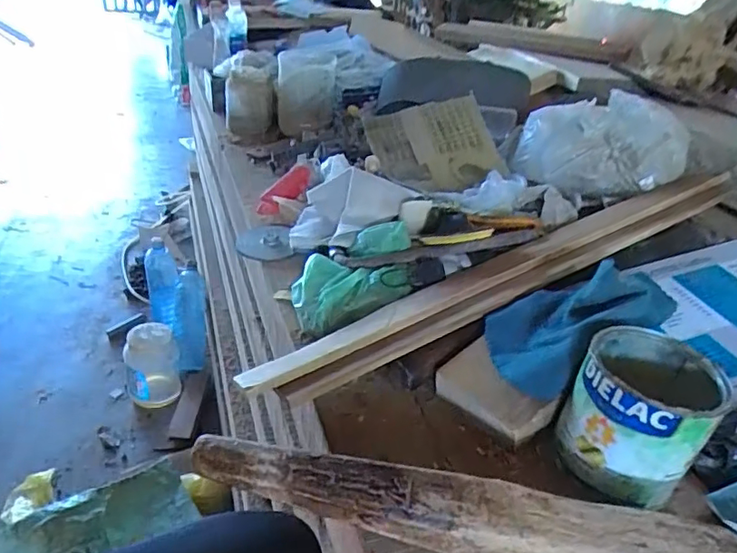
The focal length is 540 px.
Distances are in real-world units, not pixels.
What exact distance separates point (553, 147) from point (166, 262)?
1036 mm

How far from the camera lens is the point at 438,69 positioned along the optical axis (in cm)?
109.3

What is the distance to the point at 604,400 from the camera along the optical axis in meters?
0.414

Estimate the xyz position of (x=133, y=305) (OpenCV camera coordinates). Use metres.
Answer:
(-0.721, 0.088, 1.616)

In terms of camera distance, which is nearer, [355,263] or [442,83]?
[355,263]

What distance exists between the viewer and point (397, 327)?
1.784ft

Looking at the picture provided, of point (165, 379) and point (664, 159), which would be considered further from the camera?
point (165, 379)

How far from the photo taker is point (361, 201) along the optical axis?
0.736 m

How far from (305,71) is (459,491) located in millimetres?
986

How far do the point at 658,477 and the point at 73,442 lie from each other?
3.824 feet

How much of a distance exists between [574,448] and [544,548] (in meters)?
0.112

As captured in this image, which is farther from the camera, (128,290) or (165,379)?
(128,290)

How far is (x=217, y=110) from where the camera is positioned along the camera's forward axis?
4.722 ft

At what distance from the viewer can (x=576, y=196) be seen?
827mm

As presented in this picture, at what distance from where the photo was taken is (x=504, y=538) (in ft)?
1.175

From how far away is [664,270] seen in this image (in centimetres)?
65.7

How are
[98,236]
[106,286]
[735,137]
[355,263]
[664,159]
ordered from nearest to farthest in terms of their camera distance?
[355,263] < [664,159] < [735,137] < [106,286] < [98,236]

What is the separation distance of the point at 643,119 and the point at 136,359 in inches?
46.37

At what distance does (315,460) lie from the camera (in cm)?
39.3

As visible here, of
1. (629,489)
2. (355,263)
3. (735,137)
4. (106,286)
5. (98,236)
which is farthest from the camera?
(98,236)

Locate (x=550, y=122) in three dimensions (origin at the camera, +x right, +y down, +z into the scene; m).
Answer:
(0.282, -0.239, 0.854)

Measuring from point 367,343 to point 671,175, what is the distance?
61.1 centimetres

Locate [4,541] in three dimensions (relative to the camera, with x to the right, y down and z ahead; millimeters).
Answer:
(-603, 438, 860)
